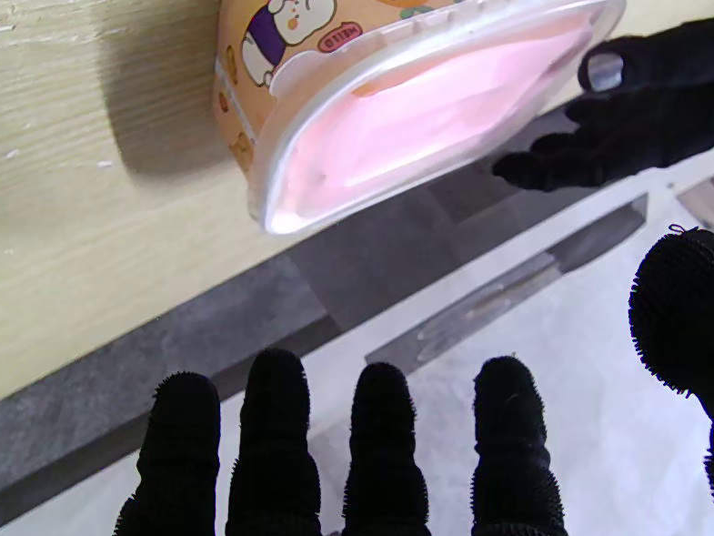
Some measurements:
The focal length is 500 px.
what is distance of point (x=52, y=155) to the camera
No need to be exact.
19 cm
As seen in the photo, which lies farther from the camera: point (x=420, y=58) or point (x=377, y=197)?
Point (x=377, y=197)
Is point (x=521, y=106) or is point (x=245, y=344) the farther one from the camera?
Point (x=245, y=344)
